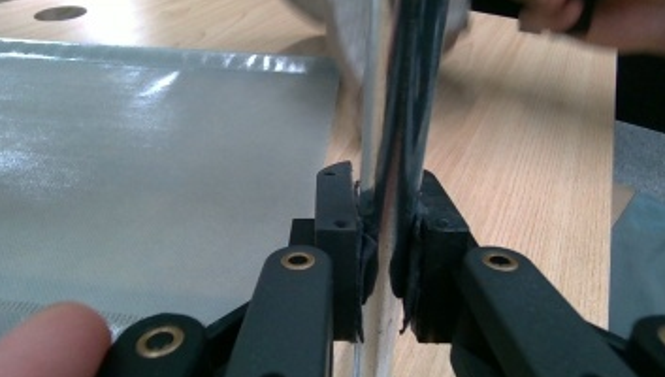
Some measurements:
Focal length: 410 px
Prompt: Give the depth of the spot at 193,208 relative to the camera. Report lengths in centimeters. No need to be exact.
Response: about 21 cm

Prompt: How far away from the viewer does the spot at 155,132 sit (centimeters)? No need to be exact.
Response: about 26 cm

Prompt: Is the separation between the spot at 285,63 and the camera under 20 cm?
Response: no

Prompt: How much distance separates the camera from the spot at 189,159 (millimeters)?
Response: about 239 mm

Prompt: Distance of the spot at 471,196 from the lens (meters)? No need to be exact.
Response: about 0.22 m

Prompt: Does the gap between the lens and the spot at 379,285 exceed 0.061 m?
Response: yes

